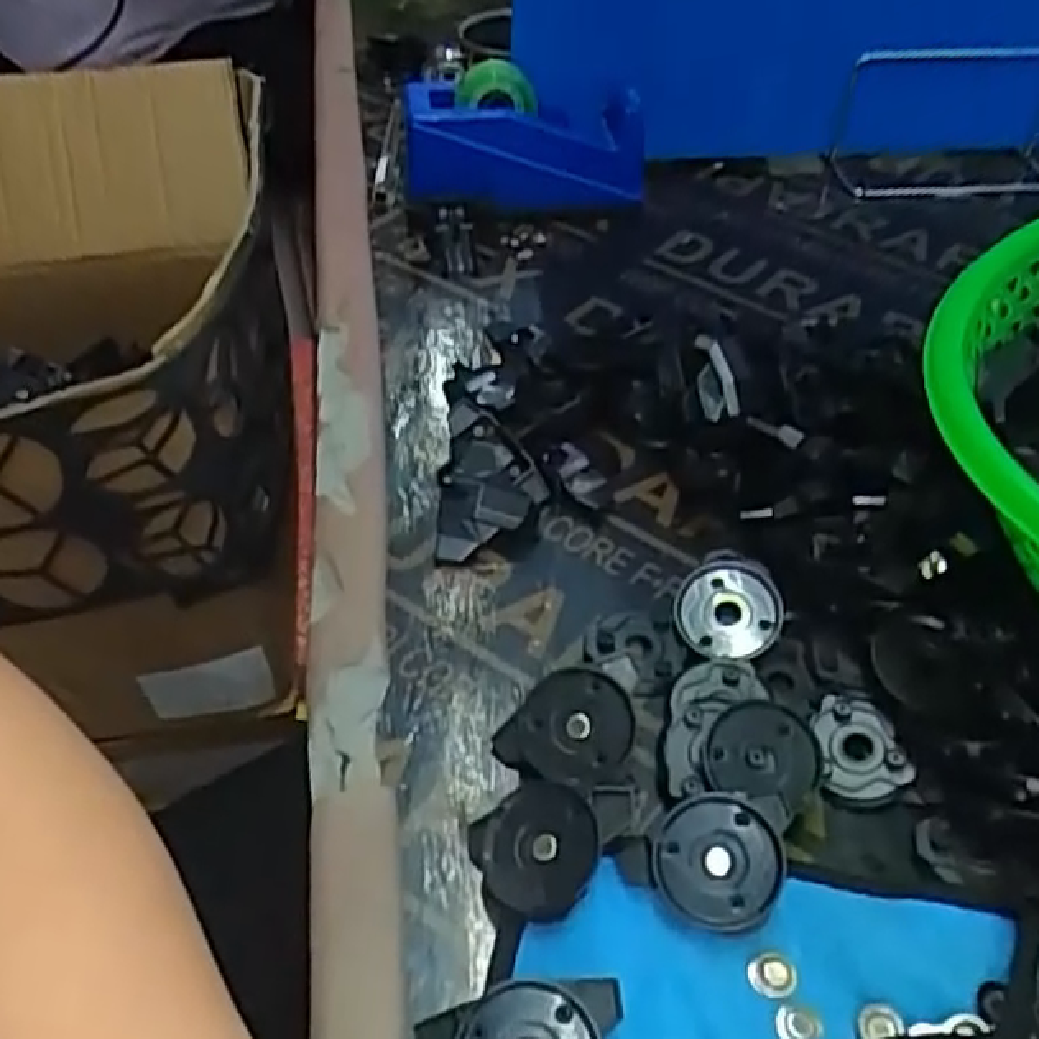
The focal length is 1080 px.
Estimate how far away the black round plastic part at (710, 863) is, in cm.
36.4
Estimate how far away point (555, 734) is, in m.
0.404
